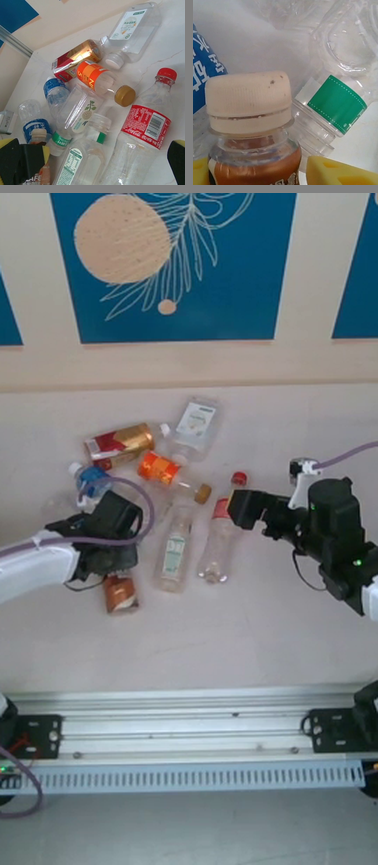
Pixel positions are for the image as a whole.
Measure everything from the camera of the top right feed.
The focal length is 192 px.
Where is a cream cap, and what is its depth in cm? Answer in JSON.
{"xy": [249, 99], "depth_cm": 5.9}
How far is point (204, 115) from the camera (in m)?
0.08
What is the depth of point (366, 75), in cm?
13.7
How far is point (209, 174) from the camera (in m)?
0.07
